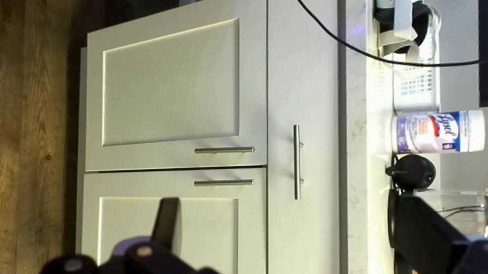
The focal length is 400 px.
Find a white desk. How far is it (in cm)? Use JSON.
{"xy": [355, 172], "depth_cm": 77.5}
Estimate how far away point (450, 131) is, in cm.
83.9
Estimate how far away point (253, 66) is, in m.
0.92
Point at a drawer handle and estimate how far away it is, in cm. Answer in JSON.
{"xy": [297, 163], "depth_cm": 81.8}
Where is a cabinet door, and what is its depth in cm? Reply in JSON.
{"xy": [173, 84], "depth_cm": 104.2}
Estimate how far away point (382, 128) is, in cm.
84.7
